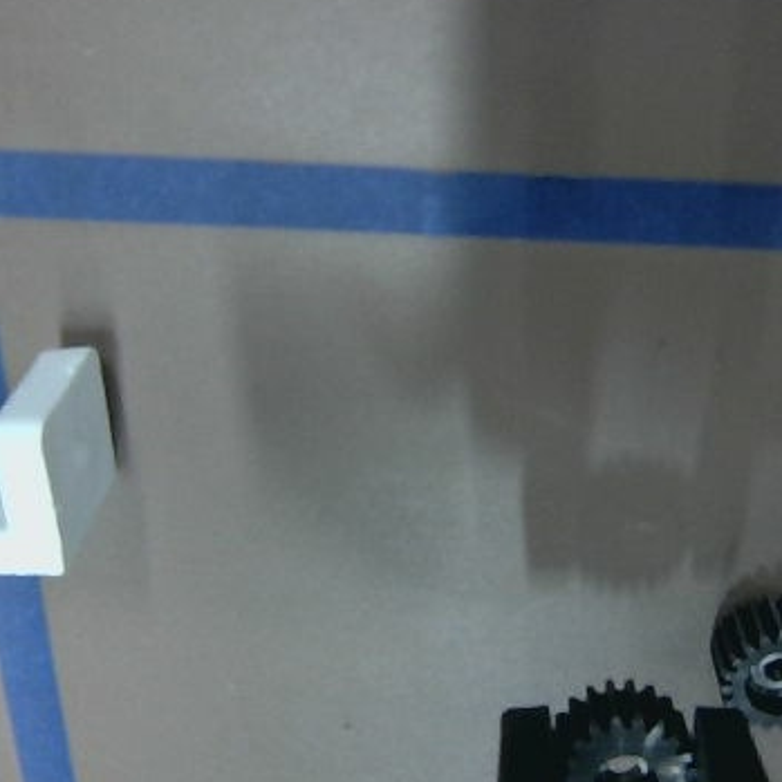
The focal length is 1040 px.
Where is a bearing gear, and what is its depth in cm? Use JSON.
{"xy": [621, 733], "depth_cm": 14.4}
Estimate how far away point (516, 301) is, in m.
0.161
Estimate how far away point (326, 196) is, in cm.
15.4
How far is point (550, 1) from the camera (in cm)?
14.4
